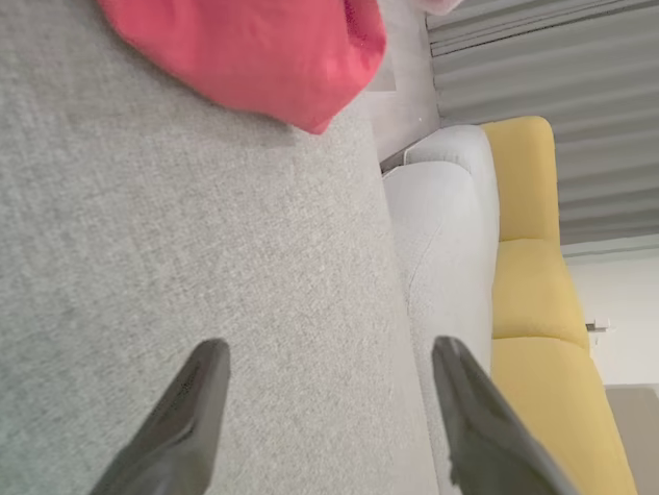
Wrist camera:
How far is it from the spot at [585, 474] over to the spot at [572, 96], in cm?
296.6 centimeters.
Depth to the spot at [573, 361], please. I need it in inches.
59.7 inches.
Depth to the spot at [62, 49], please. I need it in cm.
12.0 centimeters.
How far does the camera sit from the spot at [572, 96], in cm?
340.2 centimeters.
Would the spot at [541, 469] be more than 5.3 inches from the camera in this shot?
No.
